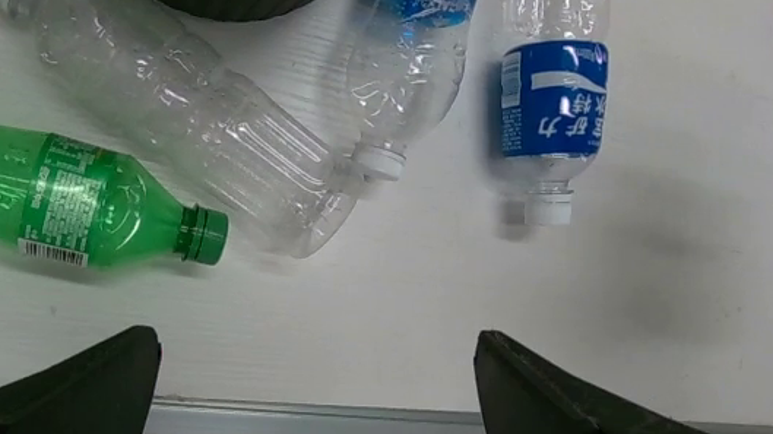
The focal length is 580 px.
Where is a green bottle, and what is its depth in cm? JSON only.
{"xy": [24, 192], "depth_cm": 25.7}
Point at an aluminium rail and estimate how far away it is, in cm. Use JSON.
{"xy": [360, 433], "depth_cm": 39.6}
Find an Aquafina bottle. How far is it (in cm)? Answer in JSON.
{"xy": [411, 46], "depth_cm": 33.1}
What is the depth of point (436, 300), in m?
0.403
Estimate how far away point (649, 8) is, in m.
0.432
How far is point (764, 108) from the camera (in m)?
0.489
